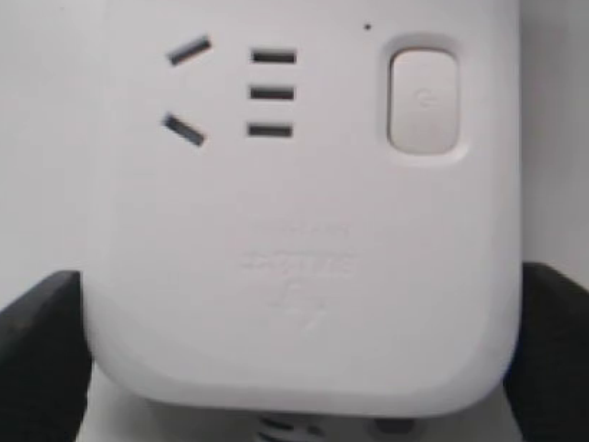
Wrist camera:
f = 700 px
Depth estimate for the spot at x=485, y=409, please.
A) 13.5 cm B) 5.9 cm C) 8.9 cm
A) 13.5 cm

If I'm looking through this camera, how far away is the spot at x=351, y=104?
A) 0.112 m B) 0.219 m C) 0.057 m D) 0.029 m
A) 0.112 m

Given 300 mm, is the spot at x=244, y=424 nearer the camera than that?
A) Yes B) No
A) Yes

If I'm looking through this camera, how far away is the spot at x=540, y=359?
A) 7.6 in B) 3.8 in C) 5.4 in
B) 3.8 in

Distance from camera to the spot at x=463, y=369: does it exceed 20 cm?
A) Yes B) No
B) No

